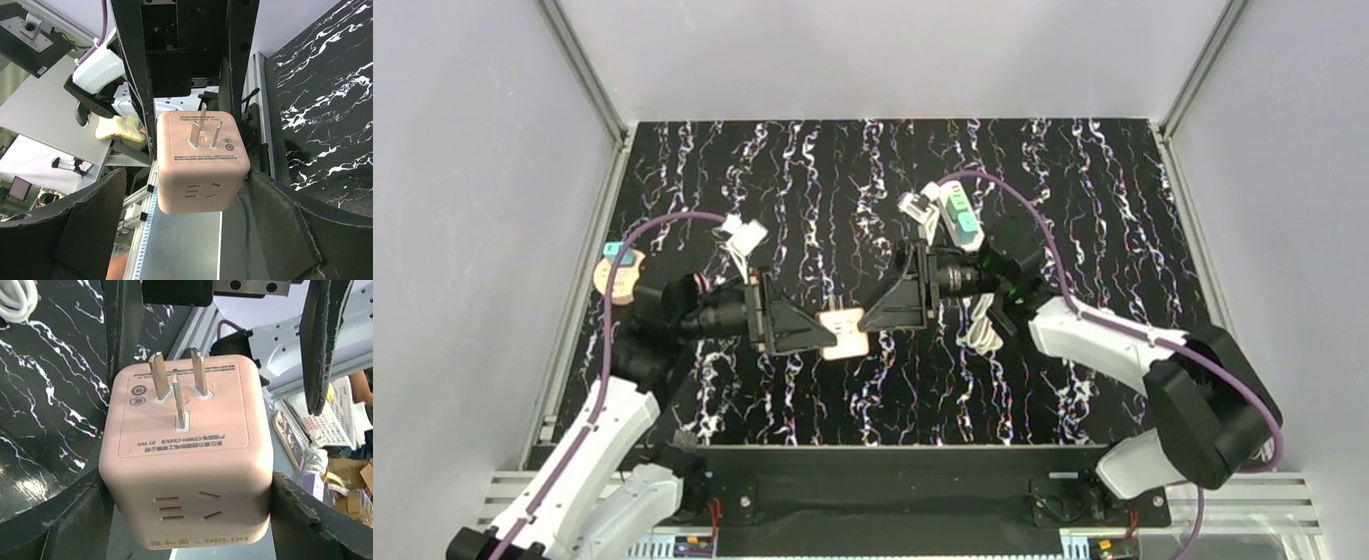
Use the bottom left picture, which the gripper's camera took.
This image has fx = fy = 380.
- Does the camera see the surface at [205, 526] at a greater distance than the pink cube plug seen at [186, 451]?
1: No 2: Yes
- 2
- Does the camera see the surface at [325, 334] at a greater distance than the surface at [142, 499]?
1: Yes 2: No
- 1
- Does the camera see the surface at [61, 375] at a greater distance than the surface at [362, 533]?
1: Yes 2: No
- 1
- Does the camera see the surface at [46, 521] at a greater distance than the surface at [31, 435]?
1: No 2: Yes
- 1
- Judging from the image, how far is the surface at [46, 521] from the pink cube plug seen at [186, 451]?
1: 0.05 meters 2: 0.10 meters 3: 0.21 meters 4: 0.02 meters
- 1
